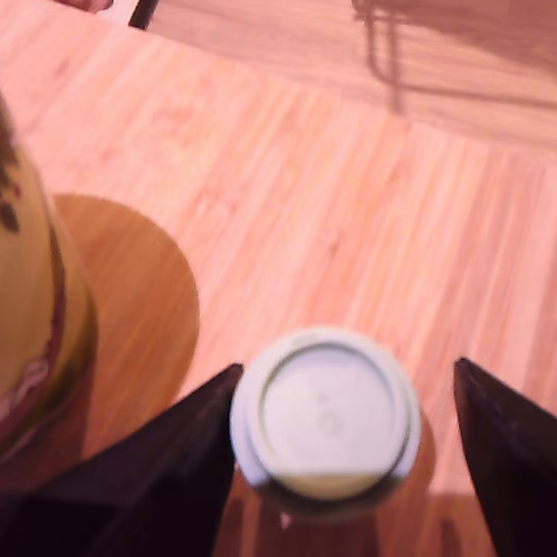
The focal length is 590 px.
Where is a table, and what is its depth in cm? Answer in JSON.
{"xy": [424, 231], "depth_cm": 17.9}
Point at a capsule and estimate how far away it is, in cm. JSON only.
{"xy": [322, 415], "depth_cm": 10.4}
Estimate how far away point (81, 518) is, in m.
0.065
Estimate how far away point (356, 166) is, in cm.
19.0
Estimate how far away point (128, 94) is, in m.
0.199
